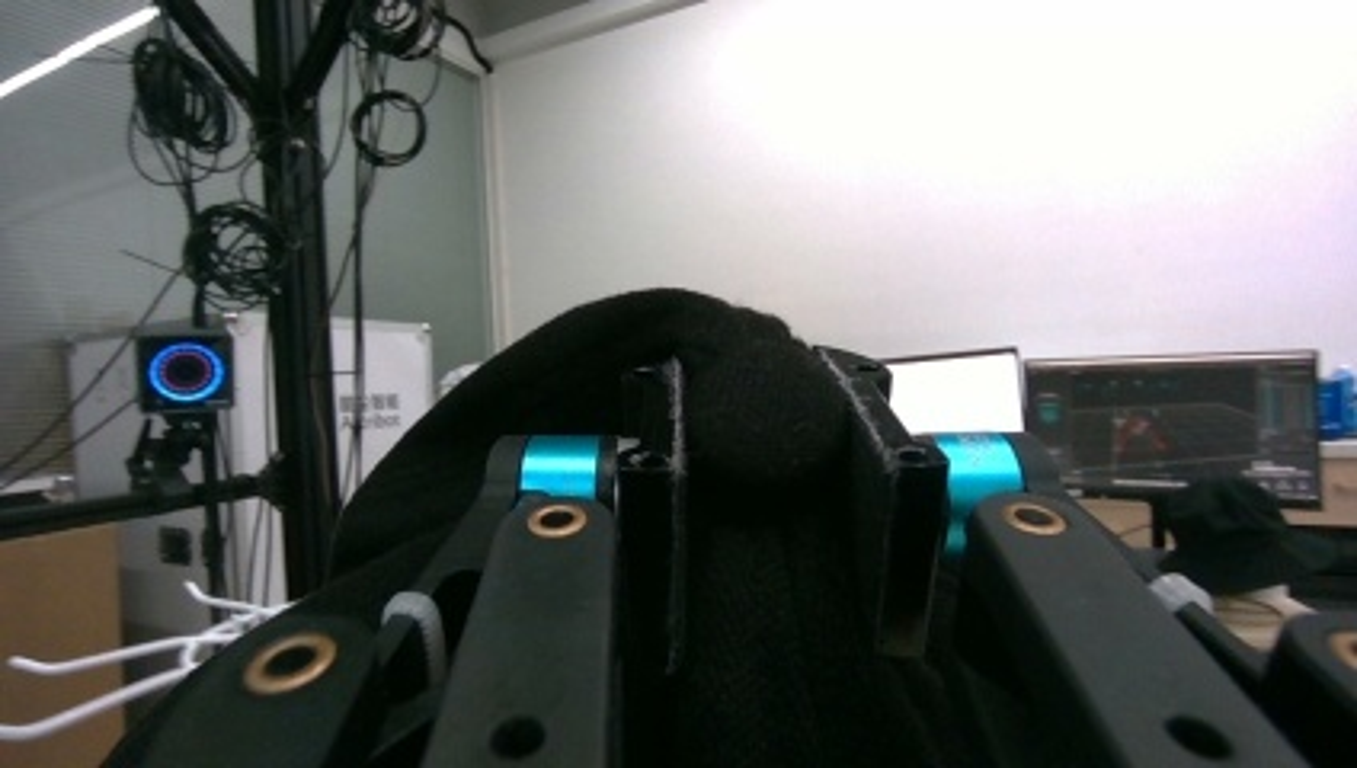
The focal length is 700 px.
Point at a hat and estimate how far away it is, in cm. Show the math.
Pixel: (1240, 552)
Opposite edges: (1249, 481), (1249, 590)
Size in the image = 590 - 481 = 109 px
Real size ≈ 19.3 cm
Depth = focal length · real size / size in the image = 700 · 19.3 / 109 = 123.9 cm
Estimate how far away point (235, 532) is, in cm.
136.1
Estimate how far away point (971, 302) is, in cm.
271.6
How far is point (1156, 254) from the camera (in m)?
2.476
